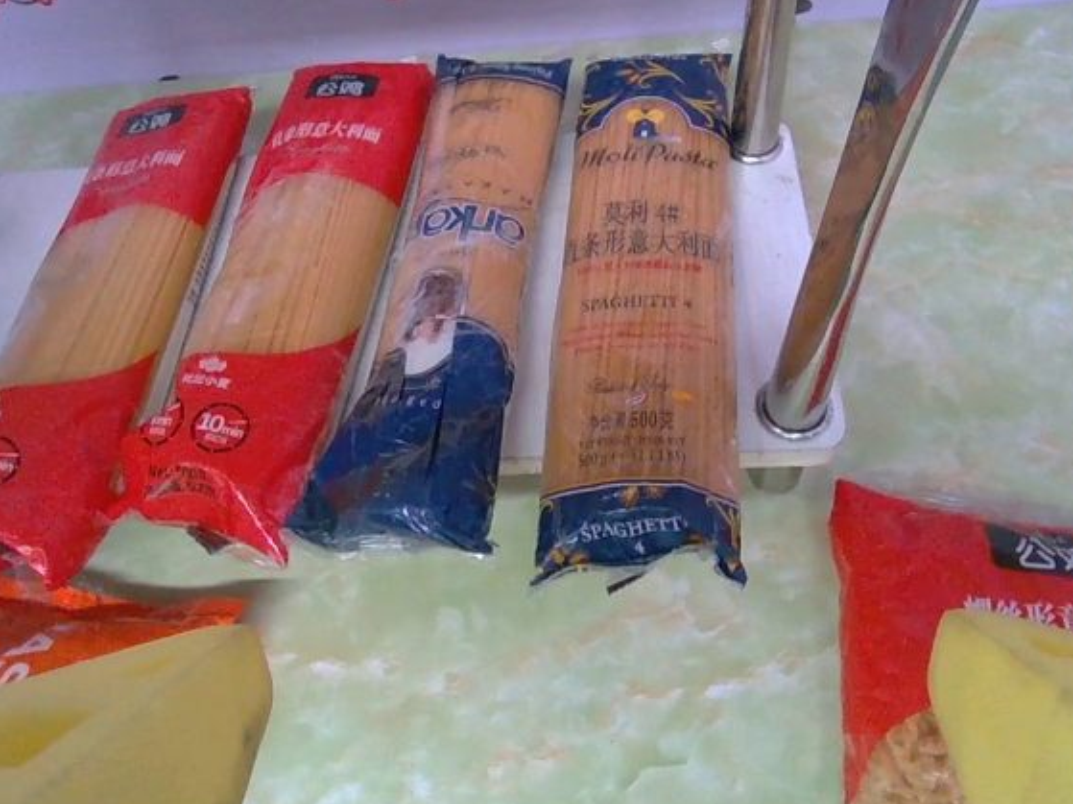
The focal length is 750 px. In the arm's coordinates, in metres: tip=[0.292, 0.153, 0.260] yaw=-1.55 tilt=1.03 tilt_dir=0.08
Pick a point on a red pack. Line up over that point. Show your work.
Red pack: at (219, 467)
Going straight down, the gripper lands at: (671, 794)
Error right in the image ≈ -0.159 m
Error up in the image ≈ 0.105 m
Image right, in the arm's axes = (cos(yaw), sin(yaw)) = (cos(-1.55), sin(-1.55)) = (0.021, -1.000)
Image up, in the arm's axes = (-sin(yaw), cos(yaw)) = (1.000, 0.021)
Move = error right * image right + error up * image up = -0.159 * (0.021, -1.000) + 0.105 * (1.000, 0.021) = (0.102, 0.161) m
New position = tip + move = (0.292, 0.153) + (0.102, 0.161) = (0.394, 0.314) m
Length of the move = sqrt(0.102^2 + 0.161^2) = 0.191 m
Lined up to begin with (within 0.02 m)? 0.191 >= 0.02, so no
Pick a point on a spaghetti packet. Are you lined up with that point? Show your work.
Spaghetti packet: at (407, 471)
Going straight down, the gripper lands at: (671, 794)
Error right in the image ≈ -0.084 m
Error up in the image ≈ 0.099 m
Image right, in the arm's axes = (cos(yaw), sin(yaw)) = (cos(-1.55), sin(-1.55)) = (0.021, -1.000)
Image up, in the arm's axes = (-sin(yaw), cos(yaw)) = (1.000, 0.021)
Move = error right * image right + error up * image up = -0.084 * (0.021, -1.000) + 0.099 * (1.000, 0.021) = (0.097, 0.086) m
New position = tip + move = (0.292, 0.153) + (0.097, 0.086) = (0.389, 0.239) m
Length of the move = sqrt(0.097^2 + 0.086^2) = 0.130 m
Lined up (within 0.02 m)? 0.130 >= 0.02, so no
